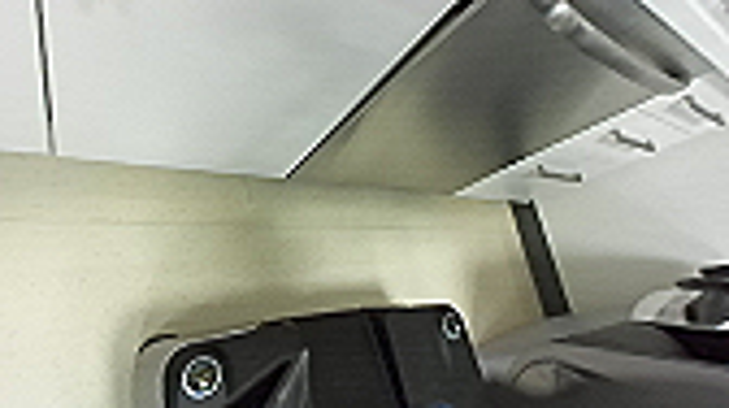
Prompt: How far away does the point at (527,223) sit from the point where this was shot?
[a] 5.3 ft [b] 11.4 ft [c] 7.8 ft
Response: a

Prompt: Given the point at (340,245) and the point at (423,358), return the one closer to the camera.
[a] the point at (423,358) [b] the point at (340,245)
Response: a

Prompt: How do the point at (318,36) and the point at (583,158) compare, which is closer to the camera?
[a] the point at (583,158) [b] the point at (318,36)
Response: b

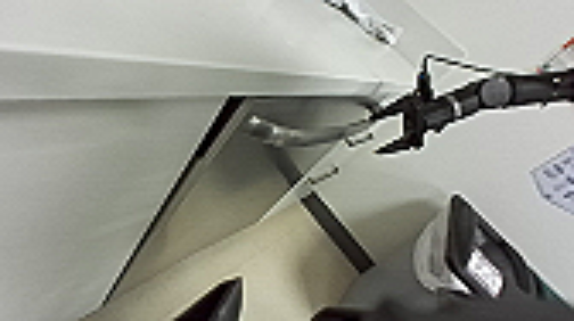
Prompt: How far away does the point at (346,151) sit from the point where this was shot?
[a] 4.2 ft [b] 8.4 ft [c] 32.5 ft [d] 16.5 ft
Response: a

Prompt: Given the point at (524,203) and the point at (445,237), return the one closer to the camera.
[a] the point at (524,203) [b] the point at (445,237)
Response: b

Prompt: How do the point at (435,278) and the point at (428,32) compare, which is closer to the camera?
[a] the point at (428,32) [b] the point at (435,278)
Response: b

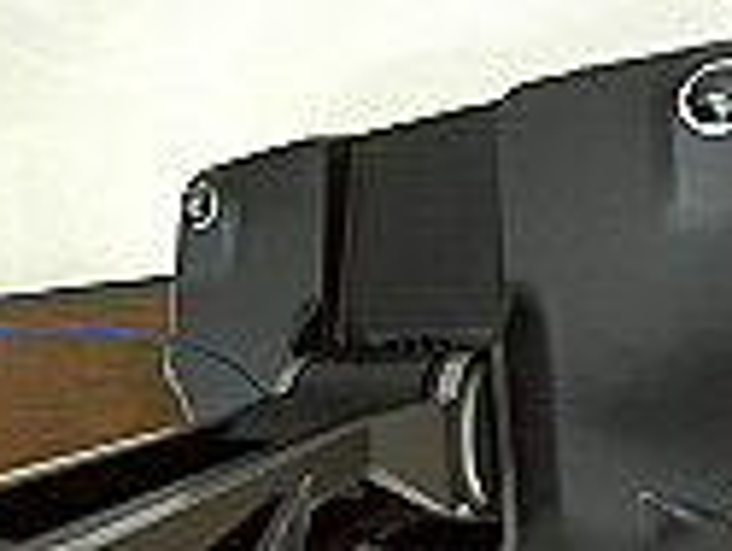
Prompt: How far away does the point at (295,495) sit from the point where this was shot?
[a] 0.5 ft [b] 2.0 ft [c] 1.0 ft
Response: a

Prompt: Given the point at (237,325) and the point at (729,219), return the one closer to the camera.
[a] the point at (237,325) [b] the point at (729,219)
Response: b

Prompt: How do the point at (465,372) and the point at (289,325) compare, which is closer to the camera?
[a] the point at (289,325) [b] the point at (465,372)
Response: b

